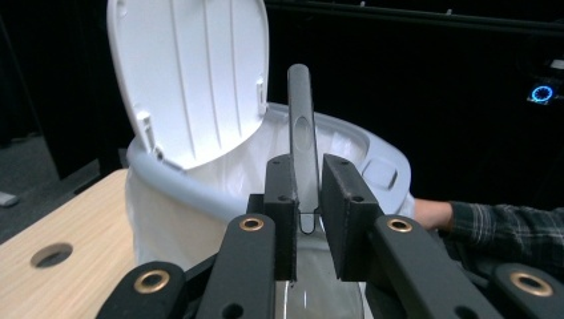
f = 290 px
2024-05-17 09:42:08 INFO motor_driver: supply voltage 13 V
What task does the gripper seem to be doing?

Putting an item in a bin

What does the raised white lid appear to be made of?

Plastic

depth from camera for the thin grey stick at [302, 133]
(in mm)

113 mm

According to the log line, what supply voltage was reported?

13 V

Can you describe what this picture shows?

A dark gripper holds a slim grey object in front of an open white bin with a raised lid, while a person's arm in a plaid sleeve reaches in from the right.

